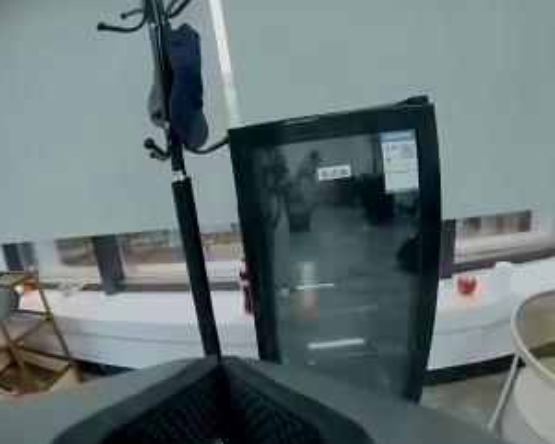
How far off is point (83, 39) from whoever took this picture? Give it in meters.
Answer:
0.933
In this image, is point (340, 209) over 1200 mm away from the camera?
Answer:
No.
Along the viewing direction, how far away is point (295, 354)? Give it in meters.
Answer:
0.569
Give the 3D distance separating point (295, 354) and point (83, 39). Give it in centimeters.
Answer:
148.1
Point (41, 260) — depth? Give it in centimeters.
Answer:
148.7
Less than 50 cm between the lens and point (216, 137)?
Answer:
No.
